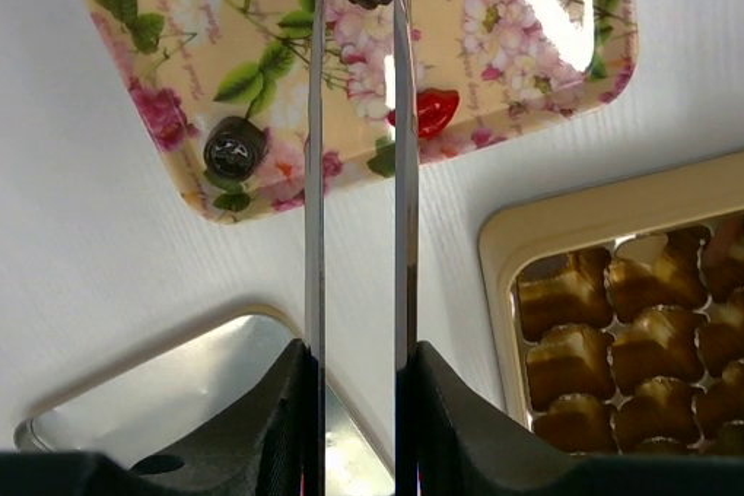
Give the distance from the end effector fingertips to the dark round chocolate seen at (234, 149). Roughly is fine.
14 centimeters.
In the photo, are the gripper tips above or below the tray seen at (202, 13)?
Below.
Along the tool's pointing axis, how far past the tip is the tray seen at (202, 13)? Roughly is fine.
16 centimeters.
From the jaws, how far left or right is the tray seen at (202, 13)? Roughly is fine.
Left: 7 centimeters.
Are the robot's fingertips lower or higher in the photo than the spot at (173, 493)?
Higher.
